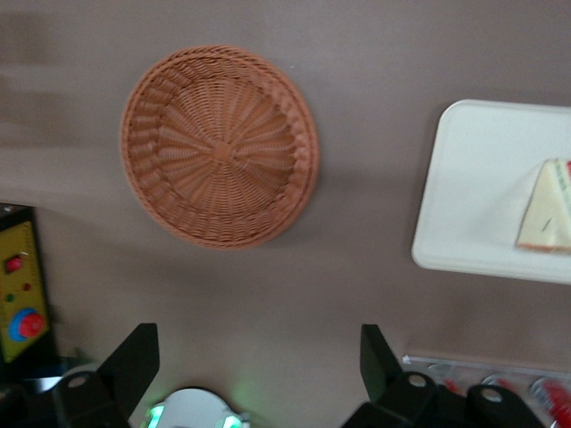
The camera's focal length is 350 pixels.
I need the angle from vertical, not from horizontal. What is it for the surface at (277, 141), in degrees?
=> 88
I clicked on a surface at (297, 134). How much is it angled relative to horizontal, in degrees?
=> 56
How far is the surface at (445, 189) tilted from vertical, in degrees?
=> 89
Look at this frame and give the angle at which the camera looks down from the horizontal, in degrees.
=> 71
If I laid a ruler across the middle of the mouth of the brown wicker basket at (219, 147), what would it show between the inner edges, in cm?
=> 27
